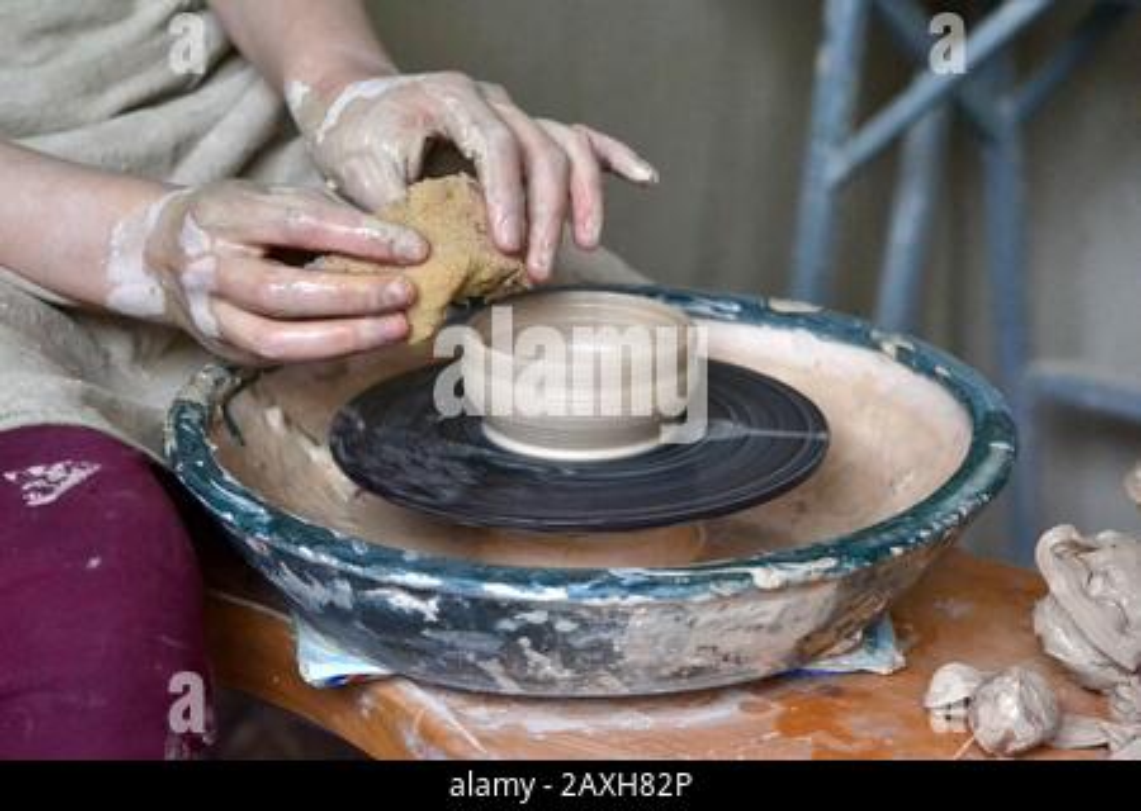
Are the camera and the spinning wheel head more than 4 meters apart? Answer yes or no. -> no
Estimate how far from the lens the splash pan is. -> The range from the camera to the splash pan is 1.3 meters.
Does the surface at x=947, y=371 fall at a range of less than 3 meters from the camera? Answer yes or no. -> yes
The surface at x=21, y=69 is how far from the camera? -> Along the camera's viewing axis, the surface at x=21, y=69 is 1.7 meters out.
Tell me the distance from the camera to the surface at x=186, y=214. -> In camera coordinates, the surface at x=186, y=214 has a depth of 1.5 meters.
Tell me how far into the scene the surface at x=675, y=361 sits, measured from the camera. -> The distance from the camera to the surface at x=675, y=361 comes out to 1.5 meters.
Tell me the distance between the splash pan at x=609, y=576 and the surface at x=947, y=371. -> Between the splash pan at x=609, y=576 and the surface at x=947, y=371, the distance is 0.4 meters.
